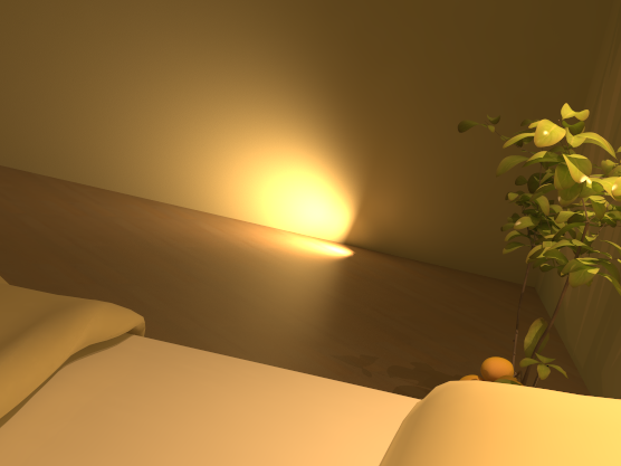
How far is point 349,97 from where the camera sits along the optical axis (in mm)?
4328

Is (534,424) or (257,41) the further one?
(257,41)

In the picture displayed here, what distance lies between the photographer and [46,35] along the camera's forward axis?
14.4 feet

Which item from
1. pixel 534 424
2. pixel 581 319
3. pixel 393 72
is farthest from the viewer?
pixel 393 72

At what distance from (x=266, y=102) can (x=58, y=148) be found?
3.14 feet

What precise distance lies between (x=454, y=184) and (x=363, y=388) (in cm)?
284

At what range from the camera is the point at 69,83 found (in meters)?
4.43

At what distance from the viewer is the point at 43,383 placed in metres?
1.37

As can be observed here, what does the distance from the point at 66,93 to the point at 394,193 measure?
1.51 m

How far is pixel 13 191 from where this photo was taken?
410 centimetres

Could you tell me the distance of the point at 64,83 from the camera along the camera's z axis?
14.5 ft

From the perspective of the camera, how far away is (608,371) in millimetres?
2941

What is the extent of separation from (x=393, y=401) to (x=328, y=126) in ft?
9.45

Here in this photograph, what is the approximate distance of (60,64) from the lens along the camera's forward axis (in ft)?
14.5

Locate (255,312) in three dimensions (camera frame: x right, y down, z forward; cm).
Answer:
(-18, 26, 319)

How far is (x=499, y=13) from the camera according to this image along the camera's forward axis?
13.8 ft

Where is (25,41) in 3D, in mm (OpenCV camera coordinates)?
(-1235, -826, 4413)

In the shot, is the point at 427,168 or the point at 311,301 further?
the point at 427,168

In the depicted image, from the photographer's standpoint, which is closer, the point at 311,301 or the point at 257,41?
the point at 311,301

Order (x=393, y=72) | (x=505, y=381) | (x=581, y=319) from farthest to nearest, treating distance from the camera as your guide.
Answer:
(x=393, y=72), (x=581, y=319), (x=505, y=381)

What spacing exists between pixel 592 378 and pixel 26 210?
218 cm

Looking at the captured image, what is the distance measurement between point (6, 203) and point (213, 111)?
100cm

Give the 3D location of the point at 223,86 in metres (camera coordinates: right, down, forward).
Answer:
(-0.37, -0.64, 4.37)
